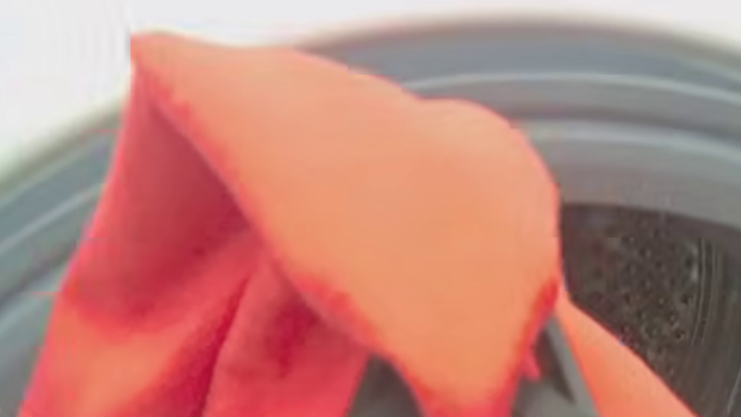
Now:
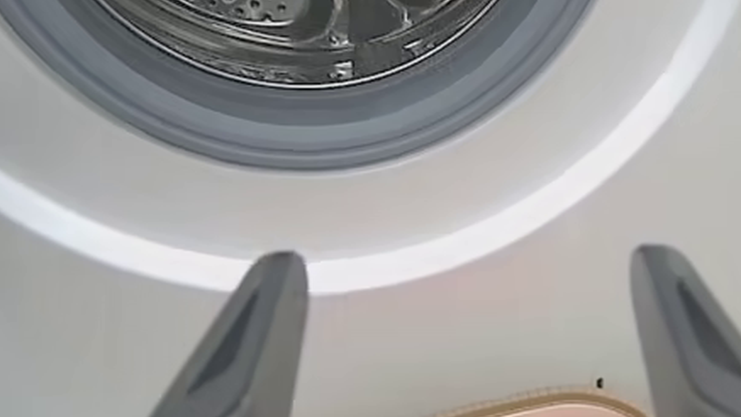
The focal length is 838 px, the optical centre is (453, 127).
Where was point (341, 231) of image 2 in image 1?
out of view
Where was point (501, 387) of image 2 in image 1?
out of view
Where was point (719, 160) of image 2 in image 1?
out of view
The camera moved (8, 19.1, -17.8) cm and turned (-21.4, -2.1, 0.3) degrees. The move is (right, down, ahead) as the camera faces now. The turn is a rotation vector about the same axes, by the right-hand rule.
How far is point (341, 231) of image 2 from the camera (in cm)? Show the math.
Same point in image 1: out of view, so can't triangulate
Estimated depth ≈ 48.8 cm
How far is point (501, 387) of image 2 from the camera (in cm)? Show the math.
Same point in image 1: out of view, so can't triangulate
Estimated depth ≈ 55.1 cm
